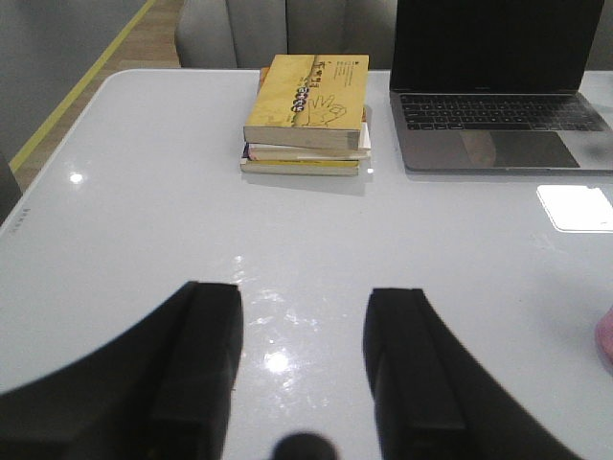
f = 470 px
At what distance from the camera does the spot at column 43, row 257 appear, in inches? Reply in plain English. Seen from the camera, the spot at column 43, row 257 lies at a depth of 19.8 inches.
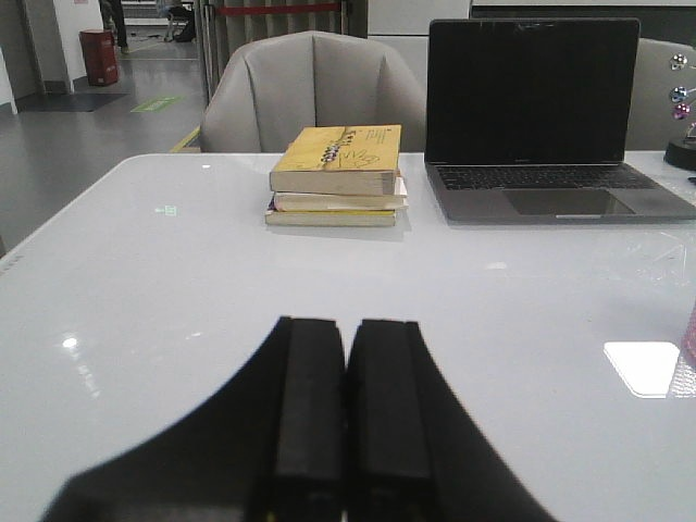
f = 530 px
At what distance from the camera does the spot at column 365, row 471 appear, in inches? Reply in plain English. Seen from the camera, the spot at column 365, row 471 lies at a depth of 2.8 inches.
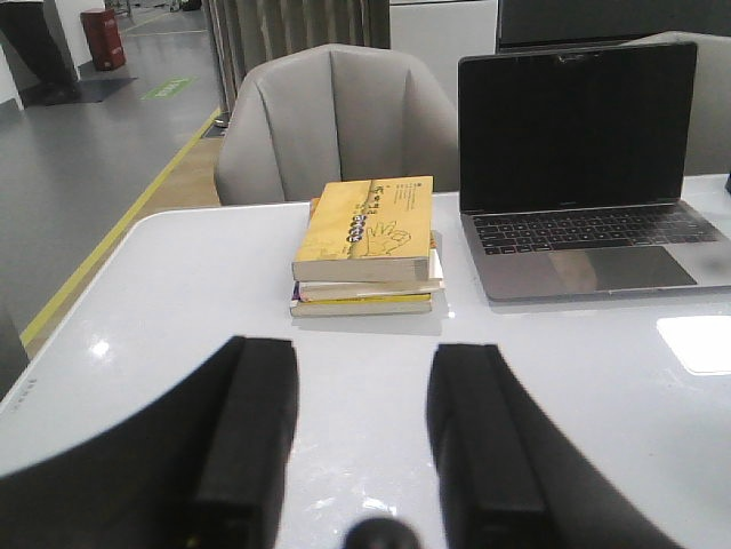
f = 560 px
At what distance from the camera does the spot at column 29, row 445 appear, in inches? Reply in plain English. Seen from the camera, the spot at column 29, row 445 lies at a depth of 18.8 inches.
